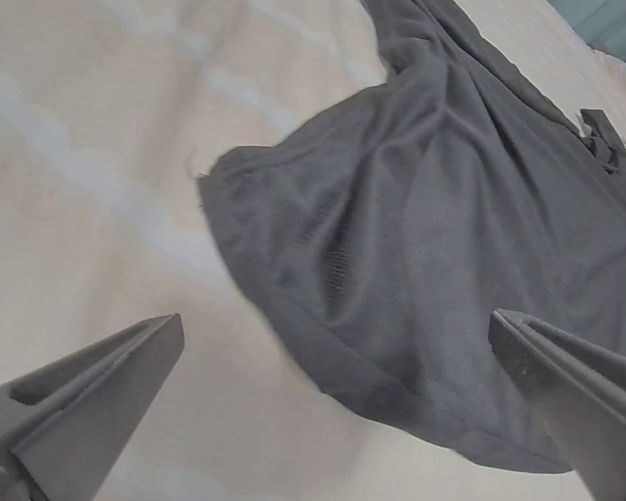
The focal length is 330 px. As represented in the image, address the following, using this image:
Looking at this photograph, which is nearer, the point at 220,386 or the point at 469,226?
the point at 220,386

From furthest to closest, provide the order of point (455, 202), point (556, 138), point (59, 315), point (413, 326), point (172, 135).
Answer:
point (556, 138) > point (455, 202) > point (413, 326) > point (172, 135) > point (59, 315)

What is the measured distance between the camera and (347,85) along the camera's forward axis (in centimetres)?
18.2

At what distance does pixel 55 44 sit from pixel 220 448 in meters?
0.173

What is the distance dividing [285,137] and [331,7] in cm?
13.4

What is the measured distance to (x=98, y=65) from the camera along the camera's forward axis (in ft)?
0.384

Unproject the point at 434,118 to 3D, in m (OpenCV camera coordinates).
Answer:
(0.073, -0.076, 0.181)

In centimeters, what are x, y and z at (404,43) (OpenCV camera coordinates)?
(6.4, -14.0, 19.6)

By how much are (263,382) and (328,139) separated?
106 mm

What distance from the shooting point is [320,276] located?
0.433 feet

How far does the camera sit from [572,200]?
28.1 centimetres

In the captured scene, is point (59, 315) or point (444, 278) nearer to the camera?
point (59, 315)

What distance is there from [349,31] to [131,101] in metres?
0.161

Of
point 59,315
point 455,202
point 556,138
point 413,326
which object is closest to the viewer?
point 59,315

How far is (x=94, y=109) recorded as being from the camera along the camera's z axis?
11.3cm

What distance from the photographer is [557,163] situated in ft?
0.958

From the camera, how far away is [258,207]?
4.98 inches

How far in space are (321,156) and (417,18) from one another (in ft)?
0.522

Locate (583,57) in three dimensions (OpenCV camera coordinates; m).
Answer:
(0.804, -0.513, 0.689)

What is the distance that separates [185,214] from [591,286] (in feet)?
1.058

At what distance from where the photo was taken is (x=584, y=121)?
40.1cm

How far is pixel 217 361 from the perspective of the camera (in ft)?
0.380

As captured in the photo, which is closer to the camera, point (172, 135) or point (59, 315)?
point (59, 315)
